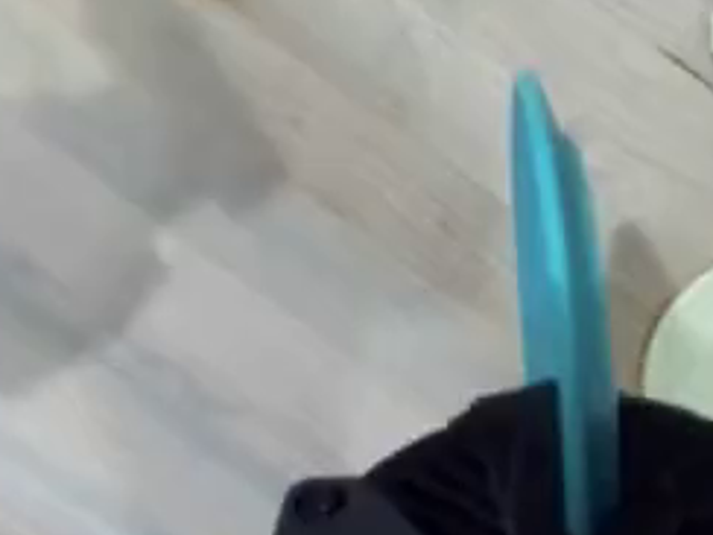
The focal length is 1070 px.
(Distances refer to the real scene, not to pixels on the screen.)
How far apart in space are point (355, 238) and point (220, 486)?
0.389ft

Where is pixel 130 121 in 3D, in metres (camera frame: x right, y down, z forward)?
(-0.092, -0.061, 0.484)

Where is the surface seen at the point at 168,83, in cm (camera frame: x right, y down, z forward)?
(-7.6, -7.7, 48.2)

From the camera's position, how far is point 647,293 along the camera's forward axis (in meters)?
0.434

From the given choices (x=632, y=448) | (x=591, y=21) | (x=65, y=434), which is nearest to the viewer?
(x=632, y=448)

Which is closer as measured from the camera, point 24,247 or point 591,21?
point 591,21

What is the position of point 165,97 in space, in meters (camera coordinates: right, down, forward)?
(-0.078, -0.071, 0.482)

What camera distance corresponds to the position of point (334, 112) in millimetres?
467

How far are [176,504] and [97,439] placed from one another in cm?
4.3

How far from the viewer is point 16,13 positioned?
1.635 ft

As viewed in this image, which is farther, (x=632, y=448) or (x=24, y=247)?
(x=24, y=247)

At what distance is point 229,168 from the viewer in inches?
18.66

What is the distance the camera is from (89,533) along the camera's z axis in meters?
0.474

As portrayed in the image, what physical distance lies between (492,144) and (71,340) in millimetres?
195

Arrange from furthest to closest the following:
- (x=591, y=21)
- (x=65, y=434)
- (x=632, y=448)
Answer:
(x=65, y=434) → (x=591, y=21) → (x=632, y=448)

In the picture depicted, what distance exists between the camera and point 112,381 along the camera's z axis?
1.565ft

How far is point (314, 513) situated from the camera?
153 millimetres

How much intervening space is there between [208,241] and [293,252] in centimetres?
3.6

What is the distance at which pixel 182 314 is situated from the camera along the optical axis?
0.473 metres

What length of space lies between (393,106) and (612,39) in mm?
96

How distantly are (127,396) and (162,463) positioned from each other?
0.105 feet

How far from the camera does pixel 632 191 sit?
43.8 centimetres
